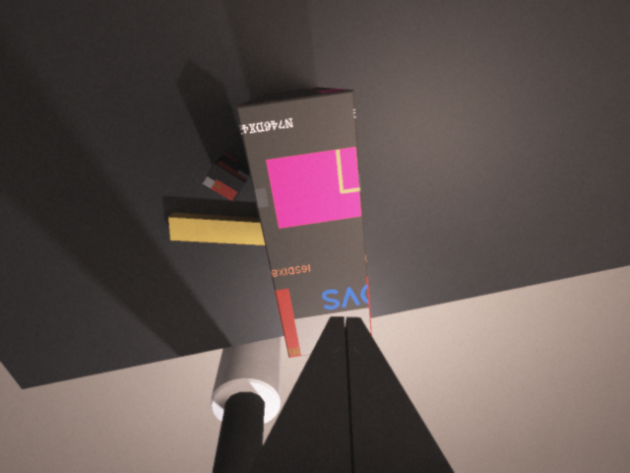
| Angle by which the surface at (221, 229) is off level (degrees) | 0 |
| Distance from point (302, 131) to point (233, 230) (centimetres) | 22 |
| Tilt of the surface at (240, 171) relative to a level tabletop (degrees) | 90 |
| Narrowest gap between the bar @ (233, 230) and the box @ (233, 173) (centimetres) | 3 |
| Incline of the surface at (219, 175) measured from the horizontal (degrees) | 0 |
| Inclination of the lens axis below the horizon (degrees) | 66 |
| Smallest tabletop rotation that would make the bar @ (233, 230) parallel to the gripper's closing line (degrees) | 4 |
